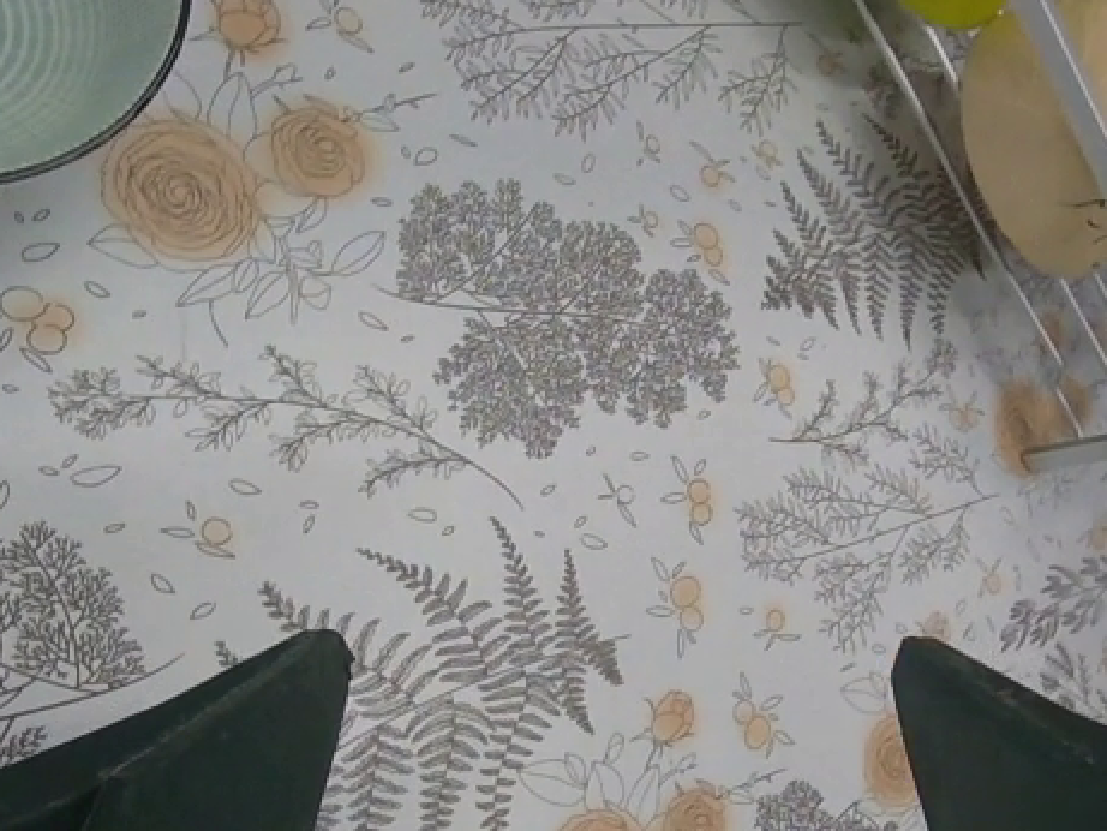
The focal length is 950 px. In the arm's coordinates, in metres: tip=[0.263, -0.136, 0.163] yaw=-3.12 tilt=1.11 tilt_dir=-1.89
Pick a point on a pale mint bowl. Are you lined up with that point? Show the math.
Pale mint bowl: at (13, 58)
Where the gripper would land if lowered straight down: (340, 656)
Gap right in the image ≈ -0.091 m
Gap up in the image ≈ 0.139 m
Image right, in the arm's axes = (cos(yaw), sin(yaw)) = (cos(-3.12), sin(-3.12)) = (-1.000, -0.022)
Image up, in the arm's axes = (-sin(yaw), cos(yaw)) = (0.022, -1.000)
Move = gap right · image right + gap up · image up = -0.091 · (-1.000, -0.022) + 0.139 · (0.022, -1.000) = (0.094, -0.137) m
Target = tip + move = (0.263, -0.136) + (0.094, -0.137) = (0.357, -0.273) m
Distance to move = √(0.094² + (-0.137)²) = 0.166 m
Lined up (within 0.02 m)? 0.166 ≥ 0.02, so no
